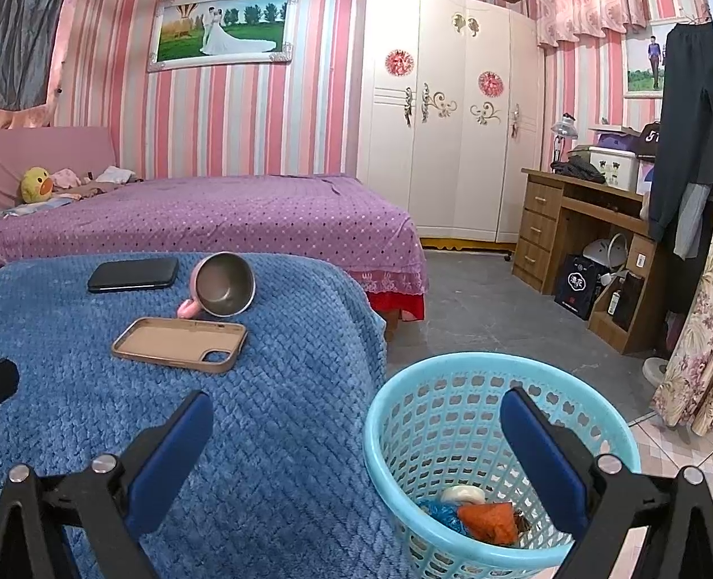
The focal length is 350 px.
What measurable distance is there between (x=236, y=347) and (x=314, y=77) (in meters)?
2.984

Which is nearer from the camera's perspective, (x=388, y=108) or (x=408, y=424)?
(x=408, y=424)

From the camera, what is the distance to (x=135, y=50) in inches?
85.95

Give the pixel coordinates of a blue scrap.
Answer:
(440, 512)

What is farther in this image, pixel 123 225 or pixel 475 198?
pixel 475 198

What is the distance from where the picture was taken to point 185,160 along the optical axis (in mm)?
2719

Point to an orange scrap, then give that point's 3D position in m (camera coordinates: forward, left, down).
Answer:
[488, 521], at (0.320, -0.153, 0.267)

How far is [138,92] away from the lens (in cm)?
236.8

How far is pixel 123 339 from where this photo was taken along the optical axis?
1.088 feet

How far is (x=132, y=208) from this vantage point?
1200mm

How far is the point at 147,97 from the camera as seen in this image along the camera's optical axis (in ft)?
7.909

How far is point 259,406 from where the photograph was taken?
10.54 inches

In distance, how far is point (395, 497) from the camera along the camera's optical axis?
7.62 inches

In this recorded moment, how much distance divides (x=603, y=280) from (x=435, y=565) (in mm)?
1866

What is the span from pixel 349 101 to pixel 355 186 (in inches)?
54.61

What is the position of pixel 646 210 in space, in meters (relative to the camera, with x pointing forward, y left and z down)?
(1.065, -1.210, -0.329)

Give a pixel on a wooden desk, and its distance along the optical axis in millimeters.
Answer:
[582,233], 1804 millimeters

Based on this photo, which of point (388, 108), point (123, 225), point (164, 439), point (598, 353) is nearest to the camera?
point (164, 439)

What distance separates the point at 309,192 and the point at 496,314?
1.102 meters

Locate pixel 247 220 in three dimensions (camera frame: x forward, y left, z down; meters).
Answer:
(1.102, 0.359, -0.225)

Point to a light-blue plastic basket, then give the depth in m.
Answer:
[434, 415], 0.366 m
